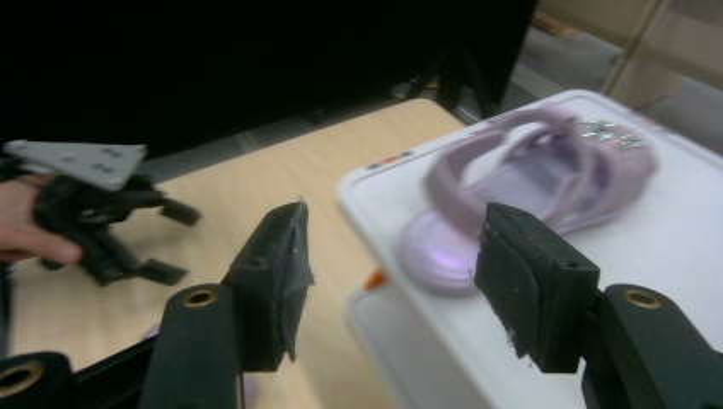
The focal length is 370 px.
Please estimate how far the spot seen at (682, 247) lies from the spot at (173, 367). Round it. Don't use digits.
eleven inches
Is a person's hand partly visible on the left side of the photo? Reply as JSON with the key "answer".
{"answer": "yes"}
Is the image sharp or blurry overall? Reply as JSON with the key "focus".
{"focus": "blurry"}
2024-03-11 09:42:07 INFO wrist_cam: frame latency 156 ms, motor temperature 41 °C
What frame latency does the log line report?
The log line reports a frame latency of 156 ms.
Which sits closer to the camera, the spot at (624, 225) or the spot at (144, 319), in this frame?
the spot at (624, 225)
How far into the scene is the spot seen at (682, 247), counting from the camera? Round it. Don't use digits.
eight inches
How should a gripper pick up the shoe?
Gently, by its strap
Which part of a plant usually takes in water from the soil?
The roots
